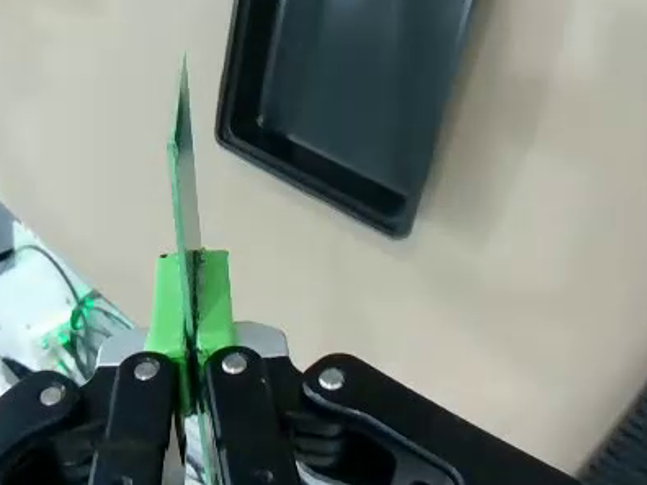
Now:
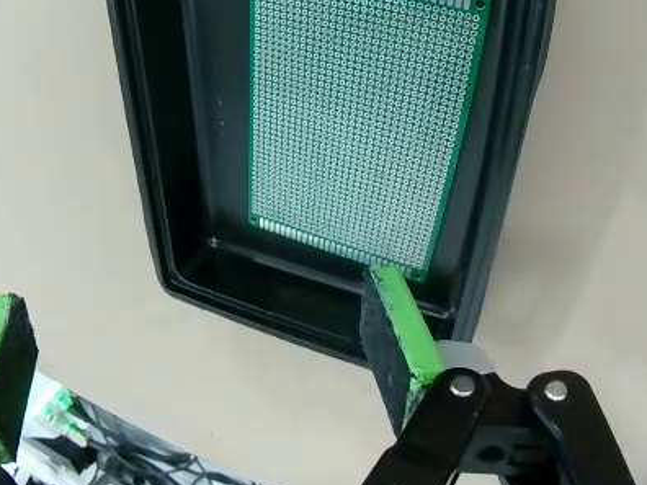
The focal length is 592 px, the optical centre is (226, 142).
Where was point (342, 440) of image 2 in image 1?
[308, 338]
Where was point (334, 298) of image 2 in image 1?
[334, 167]
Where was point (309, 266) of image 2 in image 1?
[323, 150]
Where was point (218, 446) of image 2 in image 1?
hidden
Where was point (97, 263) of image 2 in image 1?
[162, 143]
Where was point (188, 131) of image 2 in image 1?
[268, 28]
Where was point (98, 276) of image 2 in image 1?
[159, 156]
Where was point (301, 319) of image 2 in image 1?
[307, 176]
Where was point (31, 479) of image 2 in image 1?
out of view
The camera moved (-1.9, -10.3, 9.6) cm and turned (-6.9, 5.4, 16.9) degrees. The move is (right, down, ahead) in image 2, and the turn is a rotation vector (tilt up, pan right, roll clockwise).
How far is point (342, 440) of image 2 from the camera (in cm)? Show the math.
In image 1: (308, 338)
Lens distortion: too large to triangulate
Depth by eye ≈ 31.2 cm
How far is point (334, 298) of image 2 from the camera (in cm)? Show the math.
In image 1: (334, 167)
Lens distortion: small
With the camera's turn undone = (334, 167) rotated by (6.9, -5.4, -16.9) degrees = (270, 73)
Disparity in y = 73 − 298 = -225 px
Pixels from centre = 73 − 142 = -69 px
Depth = (focal length × move down − pixels from centre × move ahead) / disparity = (592 × (-10.3) − (-69) × 9.6) / (-225) = (-6097.6 − (-662.4)) / (-225) = -5435.2 / (-225) = 24.2 cm
